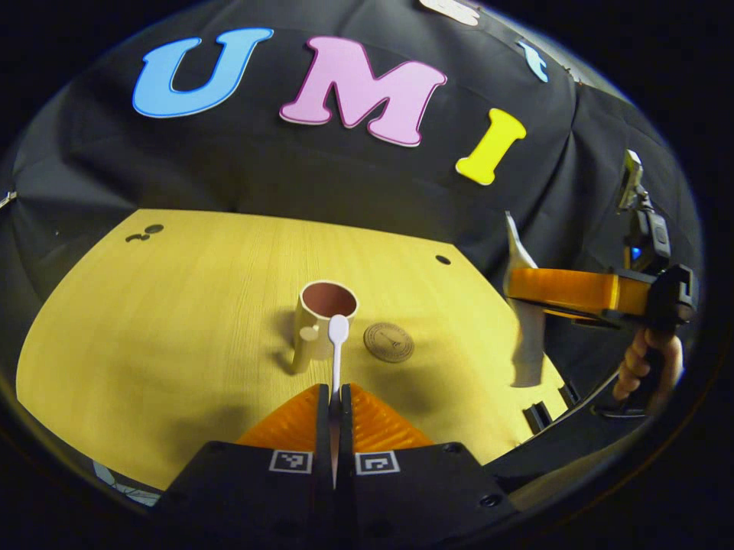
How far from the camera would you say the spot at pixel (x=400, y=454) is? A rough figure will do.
6 cm

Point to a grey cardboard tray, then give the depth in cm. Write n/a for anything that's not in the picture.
n/a

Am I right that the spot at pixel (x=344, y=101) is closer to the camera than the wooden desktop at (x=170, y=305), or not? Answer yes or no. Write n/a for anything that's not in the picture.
no

